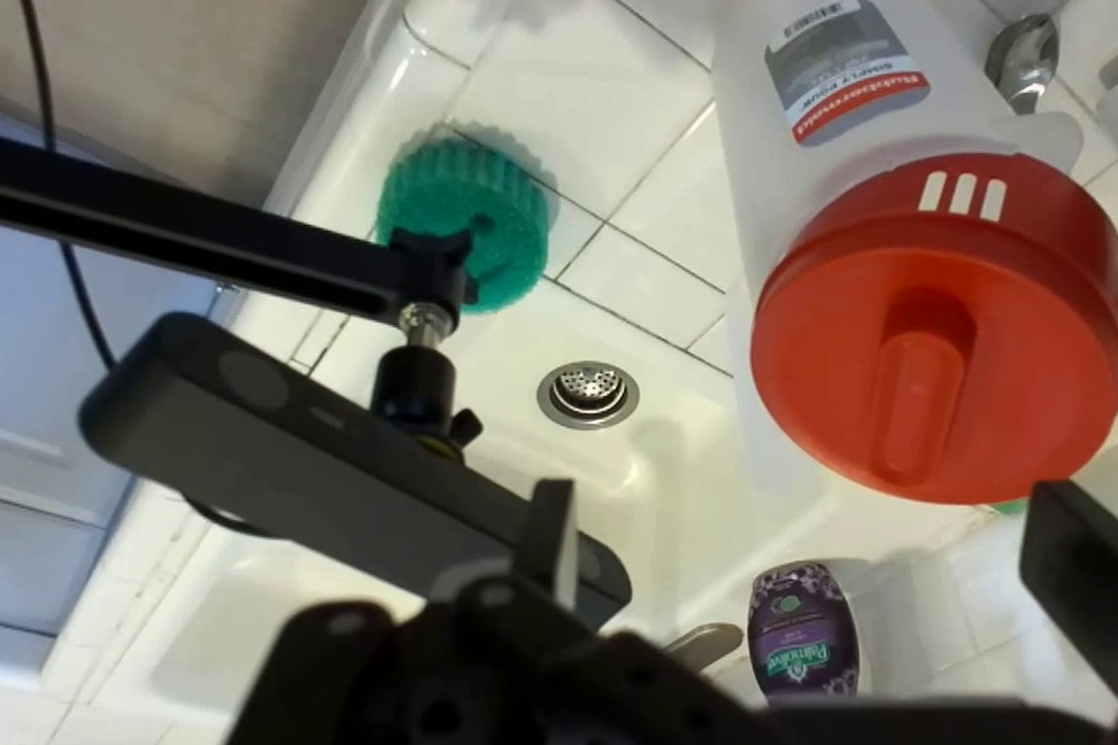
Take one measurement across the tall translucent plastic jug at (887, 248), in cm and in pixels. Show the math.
True span ≈ 12.3 cm
Endpoints: (744, 267), (1113, 220)
Span in the image = √((1113 - 744)² + (267 - 220)²) = 372 px
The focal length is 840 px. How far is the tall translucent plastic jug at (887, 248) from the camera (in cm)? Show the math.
Depth = focal length × true span / span in the image = 840 × 12.3 / 372 = 27.8 cm
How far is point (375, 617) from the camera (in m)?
0.109
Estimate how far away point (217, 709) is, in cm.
107.0
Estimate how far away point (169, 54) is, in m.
1.430
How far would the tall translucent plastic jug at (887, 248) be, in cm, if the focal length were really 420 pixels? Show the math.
Depth = focal length × true span / span in the image = 420 × 12.3 / 372 = 13.9 cm
